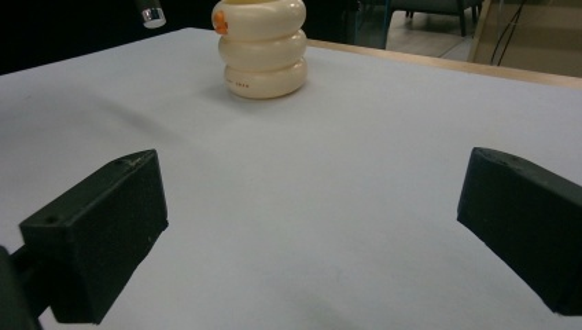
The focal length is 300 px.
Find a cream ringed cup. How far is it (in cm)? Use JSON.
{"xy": [264, 48], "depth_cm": 31.0}
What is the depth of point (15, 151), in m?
0.29
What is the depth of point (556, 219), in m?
0.06
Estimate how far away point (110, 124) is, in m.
0.32
